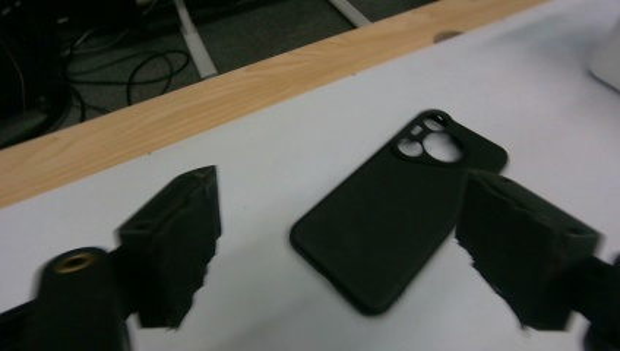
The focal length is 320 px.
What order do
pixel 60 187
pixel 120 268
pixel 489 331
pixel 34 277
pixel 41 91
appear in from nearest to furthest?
pixel 120 268 → pixel 489 331 → pixel 34 277 → pixel 60 187 → pixel 41 91

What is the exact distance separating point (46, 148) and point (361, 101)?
29.5 centimetres

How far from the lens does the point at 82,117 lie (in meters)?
1.230

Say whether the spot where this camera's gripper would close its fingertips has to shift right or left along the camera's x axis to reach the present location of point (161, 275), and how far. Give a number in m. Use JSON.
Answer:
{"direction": "left", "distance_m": 0.042}

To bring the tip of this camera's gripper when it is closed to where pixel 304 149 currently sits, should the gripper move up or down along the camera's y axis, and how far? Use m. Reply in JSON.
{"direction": "up", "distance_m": 0.029}

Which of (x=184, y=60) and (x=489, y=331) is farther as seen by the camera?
(x=184, y=60)

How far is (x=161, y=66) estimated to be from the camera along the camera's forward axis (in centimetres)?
139.9

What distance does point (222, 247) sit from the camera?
211 millimetres

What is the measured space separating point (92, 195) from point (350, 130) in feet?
0.682

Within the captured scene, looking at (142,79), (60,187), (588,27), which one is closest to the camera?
(60,187)

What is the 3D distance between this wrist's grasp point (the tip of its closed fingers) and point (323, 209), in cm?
10.1

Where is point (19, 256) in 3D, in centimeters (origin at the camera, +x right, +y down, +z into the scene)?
(-19.6, 5.5, 21.3)

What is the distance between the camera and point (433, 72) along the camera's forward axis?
1.013ft

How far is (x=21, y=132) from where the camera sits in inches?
45.67

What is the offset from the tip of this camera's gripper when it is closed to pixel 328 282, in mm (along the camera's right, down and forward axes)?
(2, 58, 81)

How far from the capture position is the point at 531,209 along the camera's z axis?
72 mm

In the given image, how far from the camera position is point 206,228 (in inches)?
3.49

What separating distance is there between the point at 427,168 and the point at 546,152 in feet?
0.333

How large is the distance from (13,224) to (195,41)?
1405 millimetres

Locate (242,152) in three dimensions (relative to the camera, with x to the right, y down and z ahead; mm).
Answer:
(-55, -19, 259)

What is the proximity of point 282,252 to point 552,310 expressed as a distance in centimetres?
15.7

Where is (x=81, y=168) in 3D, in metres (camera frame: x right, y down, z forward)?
(-0.198, -0.006, 0.272)

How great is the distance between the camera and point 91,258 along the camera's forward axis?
0.216 feet

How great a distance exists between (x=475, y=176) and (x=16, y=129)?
5.152ft

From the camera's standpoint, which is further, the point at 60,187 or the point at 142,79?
the point at 142,79

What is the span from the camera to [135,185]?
0.244 meters

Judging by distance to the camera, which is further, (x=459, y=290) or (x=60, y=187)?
(x=60, y=187)
